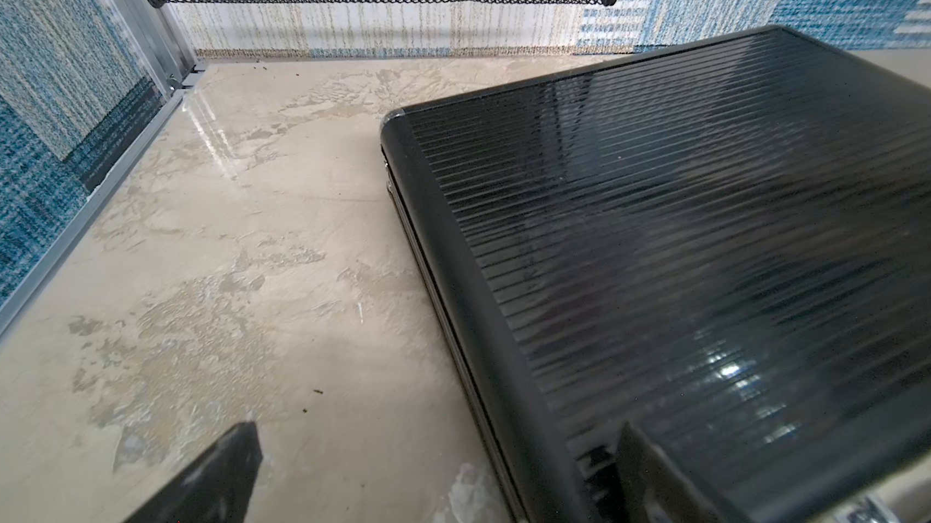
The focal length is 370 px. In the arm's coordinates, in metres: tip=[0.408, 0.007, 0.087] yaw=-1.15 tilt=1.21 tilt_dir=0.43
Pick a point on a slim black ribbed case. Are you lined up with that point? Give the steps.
Slim black ribbed case: pixel (724, 250)
Where the gripper would land if it went straight down: (440, 489)
Gap right in the picture ≈ 0.109 m
Gap up in the picture ≈ 0.062 m
Picture right, in the arm's axes = (cos(yaw), sin(yaw)) = (cos(-1.15), sin(-1.15)) = (0.408, -0.913)
Picture up, in the arm's axes = (-sin(yaw), cos(yaw)) = (0.913, 0.408)
Move = gap right × picture right + gap up × picture up = 0.109 × (0.408, -0.913) + 0.062 × (0.913, 0.408) = (0.101, -0.074) m
Goal = tip + move = (0.408, 0.007) + (0.101, -0.074) = (0.509, -0.067) m
Length of the move = √(0.101² + (-0.074)²) = 0.125 m
Lined up (within 0.02 m)? 0.125 ≥ 0.02, so no
